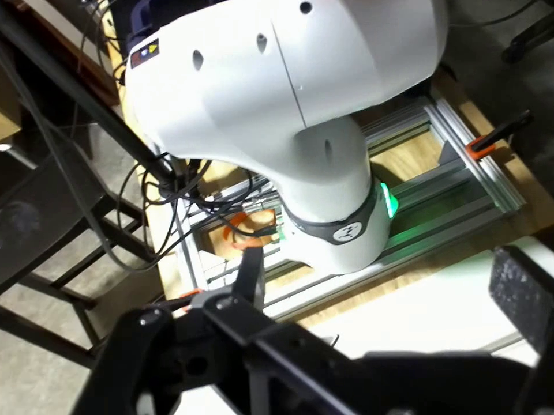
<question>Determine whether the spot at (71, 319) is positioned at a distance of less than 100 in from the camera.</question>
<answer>yep</answer>
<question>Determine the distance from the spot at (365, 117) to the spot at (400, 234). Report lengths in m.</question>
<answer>0.233 m</answer>
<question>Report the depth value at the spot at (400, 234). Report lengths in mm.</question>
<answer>590 mm</answer>
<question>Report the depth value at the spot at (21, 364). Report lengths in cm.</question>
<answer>163.2 cm</answer>
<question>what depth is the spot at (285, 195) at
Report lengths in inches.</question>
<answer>18.0 in</answer>
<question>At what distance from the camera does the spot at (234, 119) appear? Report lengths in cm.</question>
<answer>32.9 cm</answer>
